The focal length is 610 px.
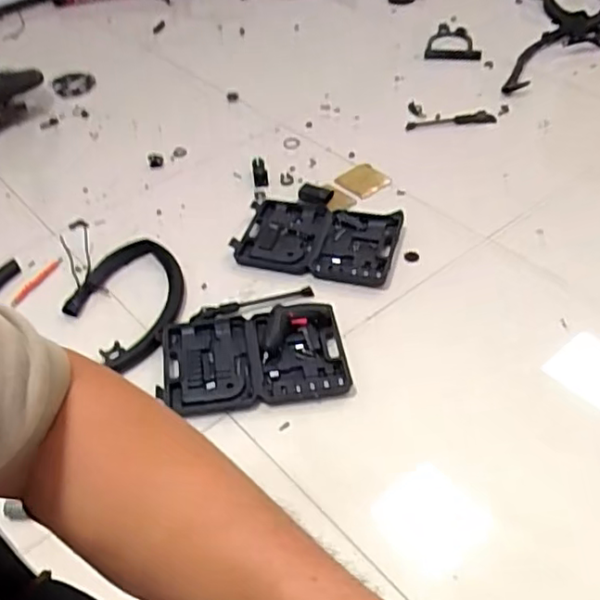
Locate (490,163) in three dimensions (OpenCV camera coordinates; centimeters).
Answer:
(52.0, -36.9, 178.4)

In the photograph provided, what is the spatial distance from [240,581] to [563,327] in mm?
1233

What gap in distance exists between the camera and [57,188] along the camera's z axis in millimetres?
1872

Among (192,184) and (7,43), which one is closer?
(192,184)

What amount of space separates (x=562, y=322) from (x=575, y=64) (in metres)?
1.08

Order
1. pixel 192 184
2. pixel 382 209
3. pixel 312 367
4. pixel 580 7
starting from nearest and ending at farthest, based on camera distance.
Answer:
pixel 312 367
pixel 382 209
pixel 192 184
pixel 580 7

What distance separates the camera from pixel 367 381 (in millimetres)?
1275

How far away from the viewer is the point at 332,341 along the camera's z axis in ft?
4.27

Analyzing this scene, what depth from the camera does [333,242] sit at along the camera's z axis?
155.7 cm

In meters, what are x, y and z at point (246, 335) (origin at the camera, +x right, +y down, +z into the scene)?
(-0.120, 0.080, 1.358)

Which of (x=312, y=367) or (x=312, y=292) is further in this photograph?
(x=312, y=292)

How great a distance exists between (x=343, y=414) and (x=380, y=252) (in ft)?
1.51

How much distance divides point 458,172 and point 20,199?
1251 millimetres

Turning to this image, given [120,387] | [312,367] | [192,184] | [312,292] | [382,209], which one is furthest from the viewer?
[192,184]

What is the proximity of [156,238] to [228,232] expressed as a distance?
0.606 ft

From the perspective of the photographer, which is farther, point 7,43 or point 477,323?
point 7,43

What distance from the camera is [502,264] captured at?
149.8 cm

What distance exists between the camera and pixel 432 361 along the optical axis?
129.4cm

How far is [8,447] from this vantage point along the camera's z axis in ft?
0.89

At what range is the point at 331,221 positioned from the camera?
5.284ft

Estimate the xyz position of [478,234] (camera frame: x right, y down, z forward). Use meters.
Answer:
(0.435, -0.157, 1.573)

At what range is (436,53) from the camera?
217.4cm

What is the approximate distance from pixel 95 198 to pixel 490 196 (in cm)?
106.9
